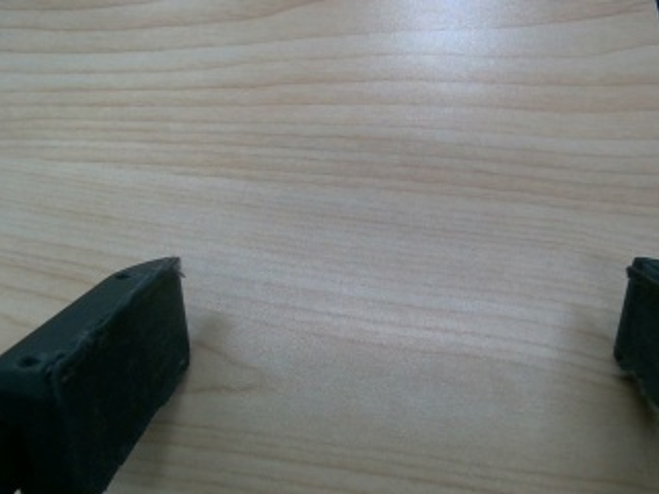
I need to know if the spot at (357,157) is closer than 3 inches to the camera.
No.
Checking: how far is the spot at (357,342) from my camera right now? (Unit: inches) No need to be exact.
4 inches.
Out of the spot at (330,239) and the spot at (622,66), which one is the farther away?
The spot at (622,66).
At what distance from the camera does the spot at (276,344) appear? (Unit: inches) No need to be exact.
4 inches.
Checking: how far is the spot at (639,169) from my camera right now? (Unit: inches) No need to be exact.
5 inches.
